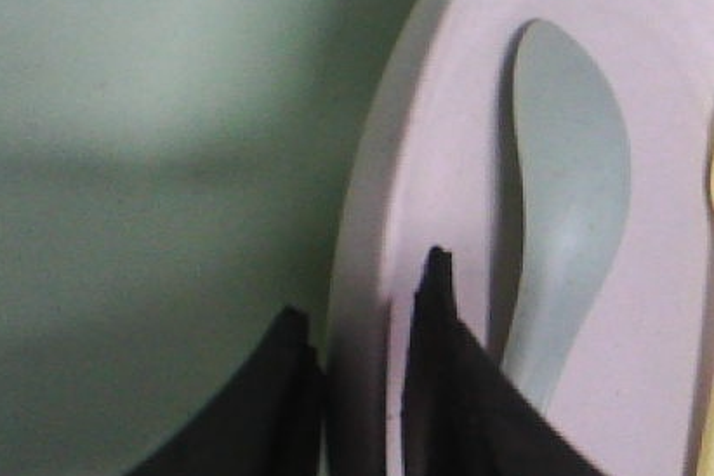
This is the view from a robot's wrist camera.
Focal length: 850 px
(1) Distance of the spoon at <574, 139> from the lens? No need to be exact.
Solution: 19 centimeters
